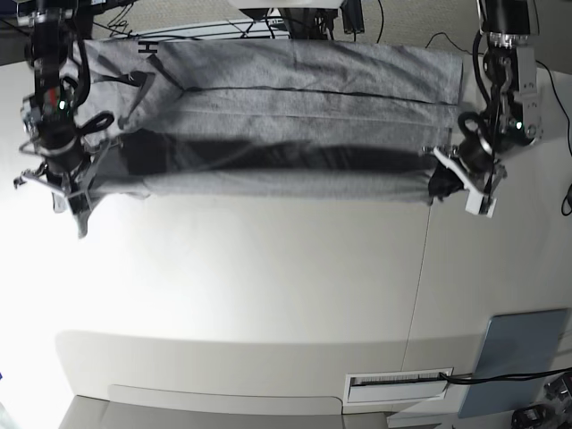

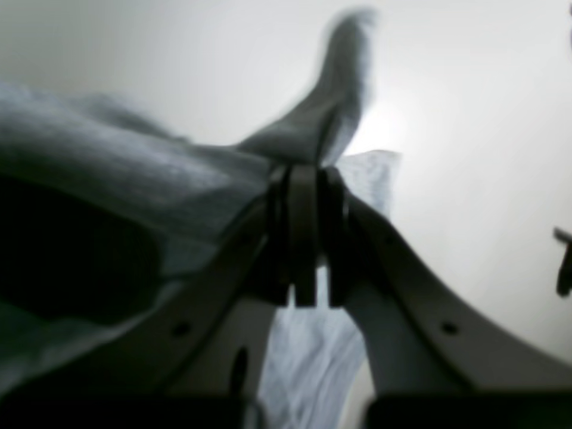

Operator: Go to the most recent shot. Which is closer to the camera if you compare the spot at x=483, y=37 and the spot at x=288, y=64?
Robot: the spot at x=288, y=64
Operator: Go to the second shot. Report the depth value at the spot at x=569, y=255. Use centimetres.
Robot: 42.6 cm
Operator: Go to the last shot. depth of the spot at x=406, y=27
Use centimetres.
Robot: 29.8 cm
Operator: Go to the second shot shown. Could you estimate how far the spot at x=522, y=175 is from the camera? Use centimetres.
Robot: 39.1 cm
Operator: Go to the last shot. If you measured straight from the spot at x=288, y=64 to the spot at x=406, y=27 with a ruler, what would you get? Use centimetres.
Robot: 14.4 cm
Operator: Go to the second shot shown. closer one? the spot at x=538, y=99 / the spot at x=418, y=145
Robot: the spot at x=418, y=145
